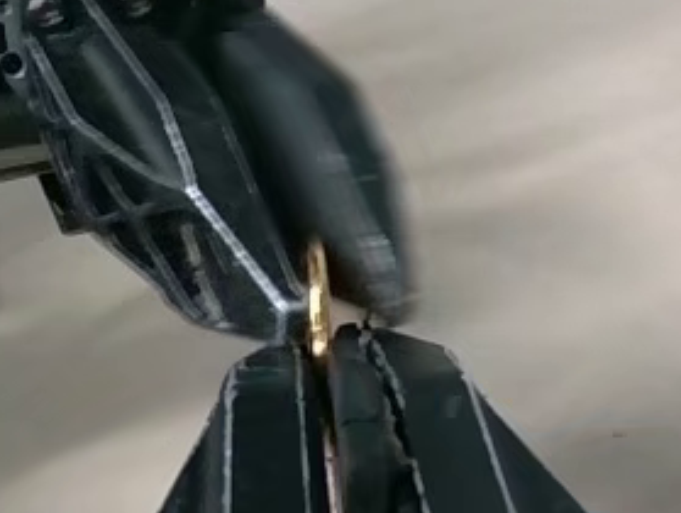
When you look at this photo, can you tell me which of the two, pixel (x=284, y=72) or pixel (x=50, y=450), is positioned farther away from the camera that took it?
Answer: pixel (x=50, y=450)
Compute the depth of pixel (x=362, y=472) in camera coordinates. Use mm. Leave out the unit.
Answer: 71
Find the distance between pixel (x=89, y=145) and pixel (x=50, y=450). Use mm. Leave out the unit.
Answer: 178
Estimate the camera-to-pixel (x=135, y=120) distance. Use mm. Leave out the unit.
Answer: 113
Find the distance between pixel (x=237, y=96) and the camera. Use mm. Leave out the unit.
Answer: 120
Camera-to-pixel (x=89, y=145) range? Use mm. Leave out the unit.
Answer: 117
